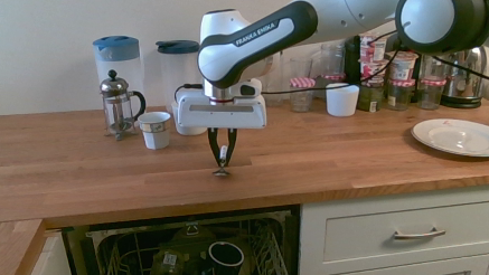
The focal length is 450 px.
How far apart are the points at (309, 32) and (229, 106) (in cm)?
32.2
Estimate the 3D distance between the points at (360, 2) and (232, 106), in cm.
40.1
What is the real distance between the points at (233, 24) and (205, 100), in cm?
18.1
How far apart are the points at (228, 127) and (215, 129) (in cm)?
3.1
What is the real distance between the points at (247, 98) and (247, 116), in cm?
4.5
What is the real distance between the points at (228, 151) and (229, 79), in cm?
26.2
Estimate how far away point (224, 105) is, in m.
0.991
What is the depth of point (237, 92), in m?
0.956
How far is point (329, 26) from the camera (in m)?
0.716
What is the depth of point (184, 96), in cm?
98.5
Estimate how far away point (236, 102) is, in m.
0.978
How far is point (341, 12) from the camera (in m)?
0.701
